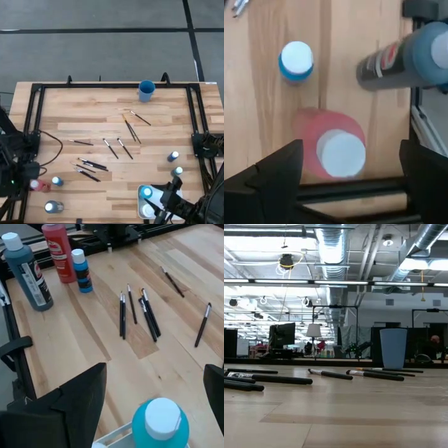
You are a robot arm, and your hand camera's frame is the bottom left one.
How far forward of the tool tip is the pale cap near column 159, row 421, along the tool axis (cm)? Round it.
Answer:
2cm.
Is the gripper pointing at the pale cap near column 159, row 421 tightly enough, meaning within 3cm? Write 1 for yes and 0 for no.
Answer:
0
